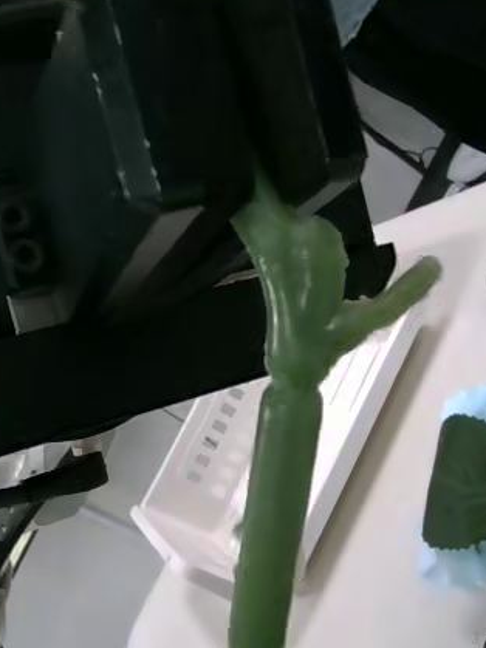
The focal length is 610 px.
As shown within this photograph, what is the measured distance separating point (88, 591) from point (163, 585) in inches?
65.58

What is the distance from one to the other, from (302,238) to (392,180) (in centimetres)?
287.0

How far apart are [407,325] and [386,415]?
93 mm

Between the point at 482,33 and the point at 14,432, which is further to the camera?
the point at 482,33

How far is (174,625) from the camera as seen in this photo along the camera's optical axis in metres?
0.772

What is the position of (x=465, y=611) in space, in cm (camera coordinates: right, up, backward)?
(15.0, -19.6, -41.3)

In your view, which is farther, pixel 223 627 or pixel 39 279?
pixel 223 627

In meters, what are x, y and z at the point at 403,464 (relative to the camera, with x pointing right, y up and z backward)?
(0.145, -0.129, -0.560)

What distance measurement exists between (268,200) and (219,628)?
2.281 ft

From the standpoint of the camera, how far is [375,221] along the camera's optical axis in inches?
110.18

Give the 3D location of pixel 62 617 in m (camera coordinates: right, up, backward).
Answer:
(-0.706, -1.157, -2.271)

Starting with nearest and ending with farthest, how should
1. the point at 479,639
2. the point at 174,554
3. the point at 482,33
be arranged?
1. the point at 479,639
2. the point at 174,554
3. the point at 482,33

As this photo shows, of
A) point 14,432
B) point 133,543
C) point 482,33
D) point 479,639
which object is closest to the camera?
point 14,432

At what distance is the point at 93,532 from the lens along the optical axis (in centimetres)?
231.6

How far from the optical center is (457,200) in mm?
753

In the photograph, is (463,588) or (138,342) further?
(463,588)

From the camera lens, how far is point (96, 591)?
91.57 inches

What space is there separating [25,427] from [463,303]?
0.576m

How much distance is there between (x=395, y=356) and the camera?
607mm

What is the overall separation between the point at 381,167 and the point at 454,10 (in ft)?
5.120

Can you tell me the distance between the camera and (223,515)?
31.21 inches

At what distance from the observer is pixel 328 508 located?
574 millimetres

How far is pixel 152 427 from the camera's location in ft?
7.527
